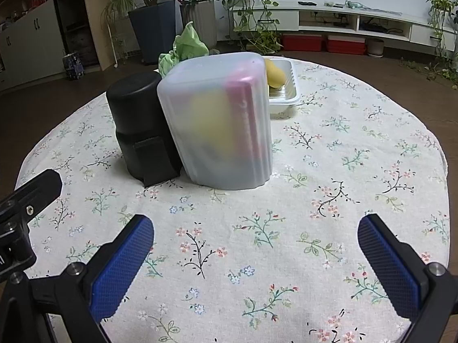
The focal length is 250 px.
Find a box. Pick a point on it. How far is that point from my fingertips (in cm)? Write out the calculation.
Where the fingertips would meet: at (256, 214), depth ≈ 12.9 cm
Box: at (219, 123), depth ≈ 22.5 cm
Forward = object depth - fingertip depth = 22.5 - 12.9 = 9.6 cm
Right of the fingertips ≈ -3.3 cm
Down from the fingertips ≈ -5.6 cm
Distance = sqrt(forward^2 + right^2 + down^2) = sqrt(9.6^2 + (-3.3)^2 + (-5.6)^2) = 11.6 cm
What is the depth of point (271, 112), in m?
0.377
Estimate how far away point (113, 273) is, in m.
0.066
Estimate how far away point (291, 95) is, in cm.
39.8
